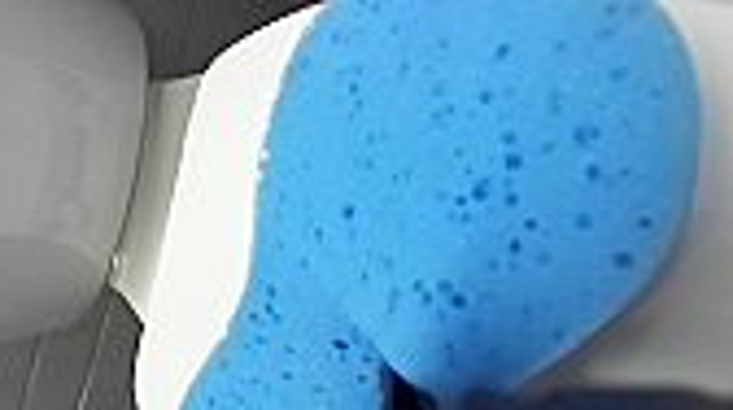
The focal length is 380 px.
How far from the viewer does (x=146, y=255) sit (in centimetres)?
36.2

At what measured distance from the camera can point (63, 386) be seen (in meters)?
0.586

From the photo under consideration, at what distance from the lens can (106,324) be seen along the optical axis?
0.600m

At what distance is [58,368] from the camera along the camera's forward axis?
570 mm

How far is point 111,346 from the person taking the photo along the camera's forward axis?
0.622 metres

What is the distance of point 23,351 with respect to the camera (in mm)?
521

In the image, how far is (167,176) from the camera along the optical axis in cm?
34.8
